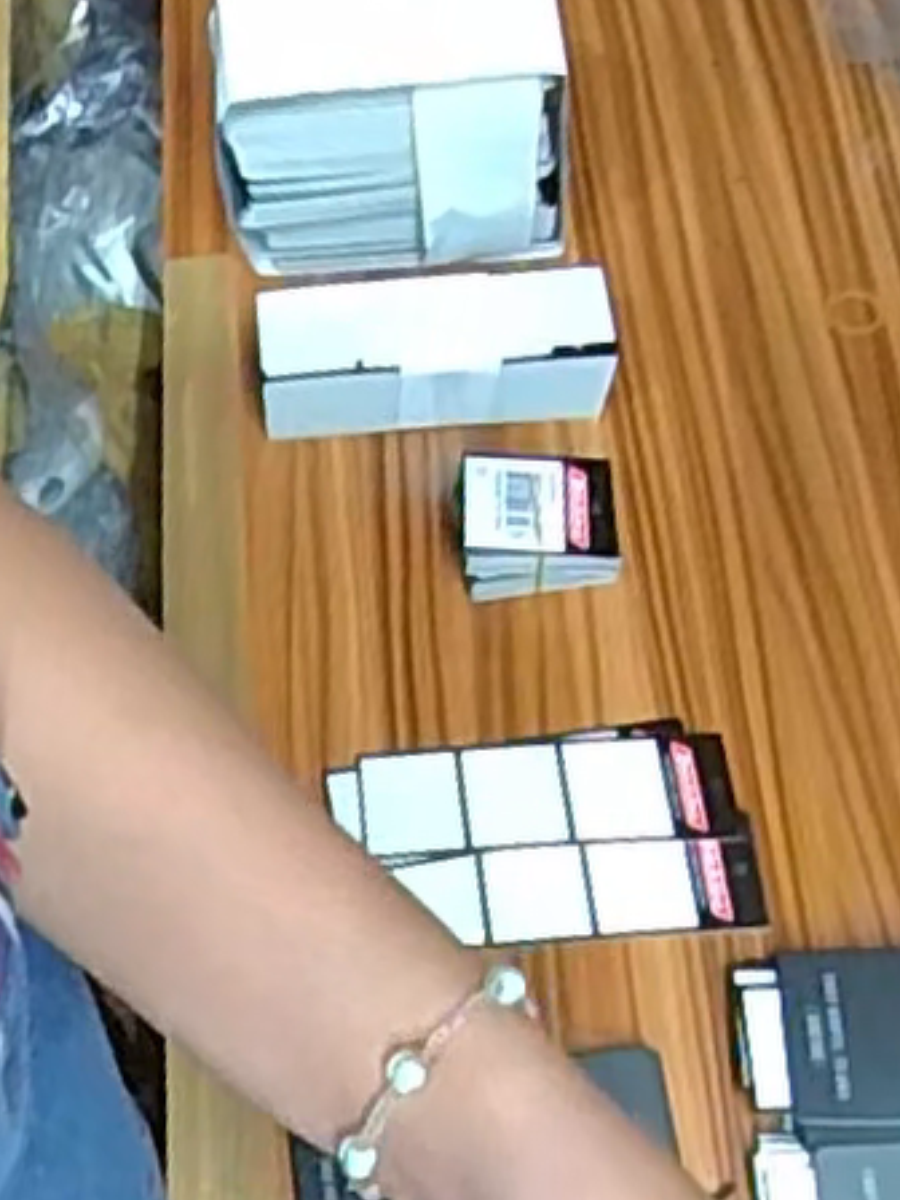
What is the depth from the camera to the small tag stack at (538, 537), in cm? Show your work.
Edge pixels: (456, 527), (617, 527)
Real span across the line of sight ≈ 5.5 cm
Apparent span = 617 − 456 = 161 px
Focal length ≈ 1600 px
Distance from the camera = focal length × real span ÷ apparent span = 1600 × 5.5 ÷ 161 = 54.7 cm
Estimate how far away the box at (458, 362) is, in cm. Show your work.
Edge pixels: (258, 365), (617, 338)
Real span across the line of sight ≈ 12.8 cm
Apparent span = √((617 − 258)² + (365 − 338)²) = 360 px
Distance from the camera = focal length × real span ÷ apparent span = 1600 × 12.8 ÷ 360 = 56.9 cm
